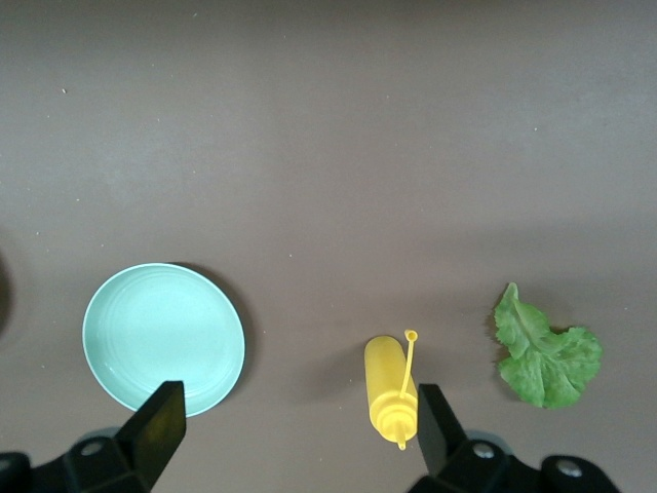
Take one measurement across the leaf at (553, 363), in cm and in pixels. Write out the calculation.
True size ≈ 13.1 cm
Edge pixels: (498, 328), (585, 384)
Apparent size = sqrt((585 - 498)^2 + (384 - 328)^2) = 103 px
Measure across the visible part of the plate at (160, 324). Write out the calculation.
True size ≈ 19.7 cm
Edge pixels: (83, 330), (244, 346)
Apparent size = sqrt((244 - 83)^2 + (346 - 330)^2) = 162 px
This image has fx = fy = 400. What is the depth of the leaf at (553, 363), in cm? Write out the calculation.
Distance from the camera = focal length * true size / apparent size = 400 * 13.1 / 103 = 50.9 cm
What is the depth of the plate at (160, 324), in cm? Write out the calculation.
Distance from the camera = focal length * true size / apparent size = 400 * 19.7 / 162 = 48.6 cm
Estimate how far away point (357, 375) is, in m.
0.50
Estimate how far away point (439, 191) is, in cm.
45.9
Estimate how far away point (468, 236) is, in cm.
46.6
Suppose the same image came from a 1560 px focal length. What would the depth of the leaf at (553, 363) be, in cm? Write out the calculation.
Distance from the camera = focal length * true size / apparent size = 1560 * 13.1 / 103 = 198.4 cm
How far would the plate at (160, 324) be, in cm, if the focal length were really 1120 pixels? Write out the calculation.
Distance from the camera = focal length * true size / apparent size = 1120 * 19.7 / 162 = 136.2 cm
